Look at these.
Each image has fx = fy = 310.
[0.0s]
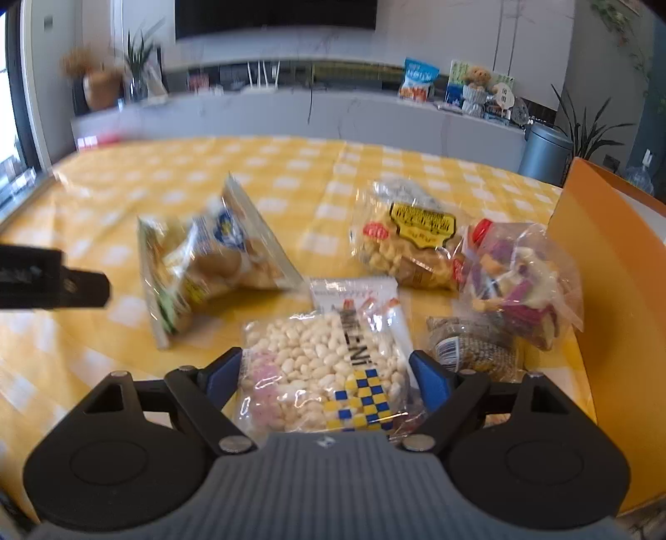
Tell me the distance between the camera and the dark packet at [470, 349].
roughly 154 mm
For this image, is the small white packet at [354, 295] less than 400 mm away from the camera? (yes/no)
yes
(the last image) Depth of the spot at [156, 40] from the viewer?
roughly 1336 mm
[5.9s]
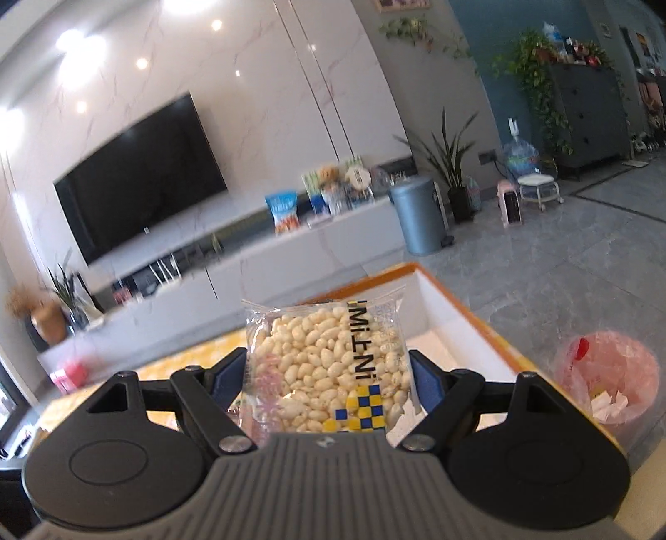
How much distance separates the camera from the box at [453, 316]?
roughly 281 mm
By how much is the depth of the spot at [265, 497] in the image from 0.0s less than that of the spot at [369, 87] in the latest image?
1643 mm
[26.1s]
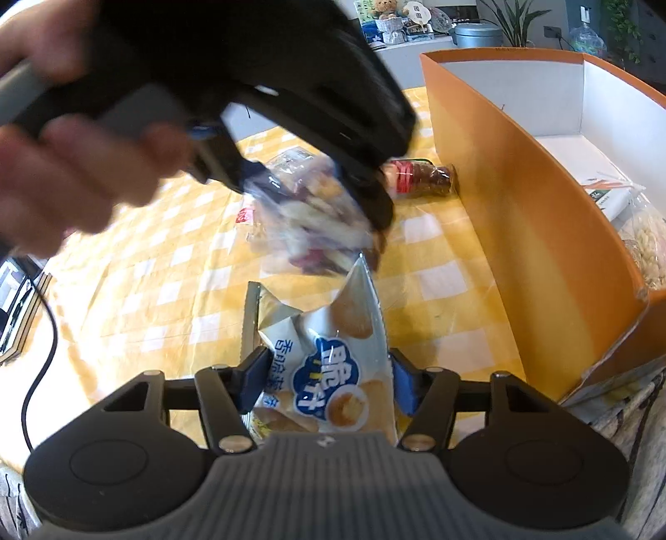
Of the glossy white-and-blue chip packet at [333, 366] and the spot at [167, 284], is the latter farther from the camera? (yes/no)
yes
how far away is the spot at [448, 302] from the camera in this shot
roughly 206 mm
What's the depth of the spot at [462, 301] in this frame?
roughly 203 mm
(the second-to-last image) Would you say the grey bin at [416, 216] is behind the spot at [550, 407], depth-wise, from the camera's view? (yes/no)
yes
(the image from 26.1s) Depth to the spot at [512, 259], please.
roughly 156 mm
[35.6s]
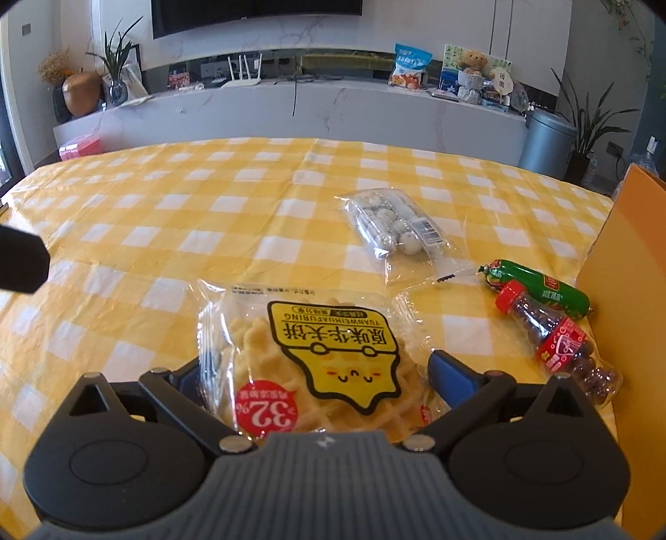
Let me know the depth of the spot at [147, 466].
roughly 46 mm
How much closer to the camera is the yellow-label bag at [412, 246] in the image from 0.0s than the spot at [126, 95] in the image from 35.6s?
1158 mm
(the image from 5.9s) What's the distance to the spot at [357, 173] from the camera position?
roughly 1806 mm
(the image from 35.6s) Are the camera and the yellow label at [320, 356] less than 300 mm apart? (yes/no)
yes
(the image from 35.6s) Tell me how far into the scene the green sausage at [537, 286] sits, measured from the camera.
roughly 177 mm
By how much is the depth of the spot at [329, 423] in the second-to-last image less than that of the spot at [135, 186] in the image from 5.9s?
1499 mm
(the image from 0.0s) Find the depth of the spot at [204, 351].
roughly 179 mm
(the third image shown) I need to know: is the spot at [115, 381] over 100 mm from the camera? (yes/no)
yes
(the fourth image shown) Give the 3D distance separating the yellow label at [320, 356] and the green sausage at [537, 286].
roughly 158 mm
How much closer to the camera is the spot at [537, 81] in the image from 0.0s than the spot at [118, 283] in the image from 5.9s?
666 mm
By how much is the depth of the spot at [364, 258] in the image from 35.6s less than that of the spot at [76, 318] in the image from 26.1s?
136 mm
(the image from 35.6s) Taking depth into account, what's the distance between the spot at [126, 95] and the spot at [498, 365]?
roughly 2201 mm
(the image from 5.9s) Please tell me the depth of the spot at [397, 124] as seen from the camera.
roughly 1787 mm
